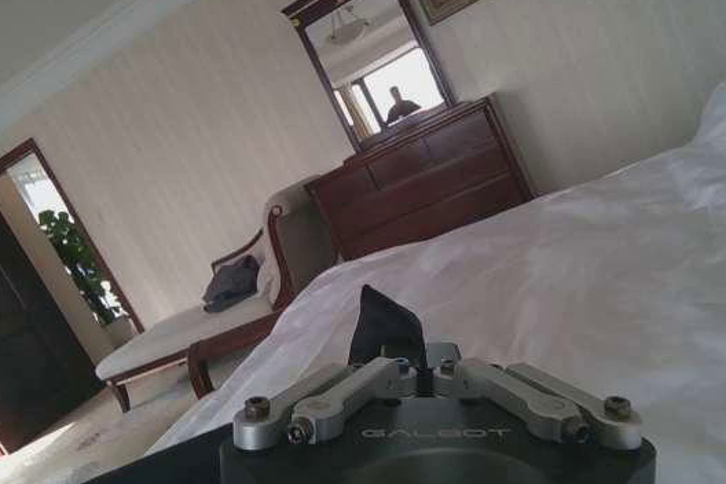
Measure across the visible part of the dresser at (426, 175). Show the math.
True size ≈ 111.8 cm
Edge pixels: (324, 217), (508, 143)
Size in pixels = √((508 − 324)² + (217 − 143)²) = 198 px
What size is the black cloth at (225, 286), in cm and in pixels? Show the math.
True size ≈ 40.8 cm
Edge pixels: (203, 299), (259, 268)
Size in pixels = √((259 − 203)² + (299 − 268)²) = 64 px
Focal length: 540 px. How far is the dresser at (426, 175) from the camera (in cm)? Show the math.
Distance from the camera = focal length × true size / size in pixels = 540 × 111.8 / 198 = 304.9 cm
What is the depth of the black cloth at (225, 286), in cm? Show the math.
Distance from the camera = focal length × true size / size in pixels = 540 × 40.8 / 64 = 344.2 cm
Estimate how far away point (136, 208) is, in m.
4.014
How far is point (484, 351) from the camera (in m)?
0.702
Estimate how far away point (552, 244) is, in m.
0.977
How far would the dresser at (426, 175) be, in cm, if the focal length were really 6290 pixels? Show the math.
Distance from the camera = focal length × true size / size in pixels = 6290 × 111.8 / 198 = 3551.6 cm
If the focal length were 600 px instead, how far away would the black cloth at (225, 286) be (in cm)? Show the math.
Distance from the camera = focal length × true size / size in pixels = 600 × 40.8 / 64 = 382.5 cm
